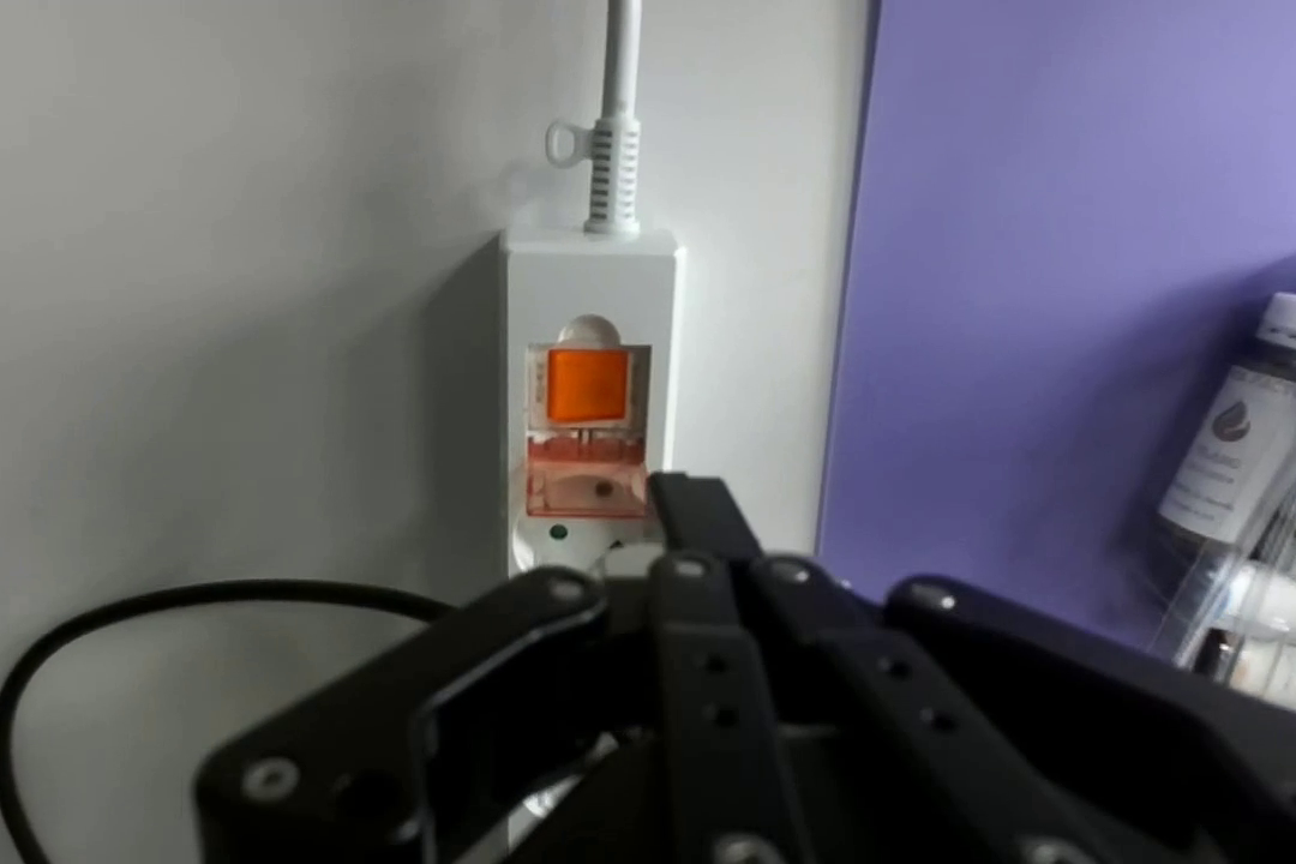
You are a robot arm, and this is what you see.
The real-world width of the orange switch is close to 0.9in.
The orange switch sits 9.5in from the camera.
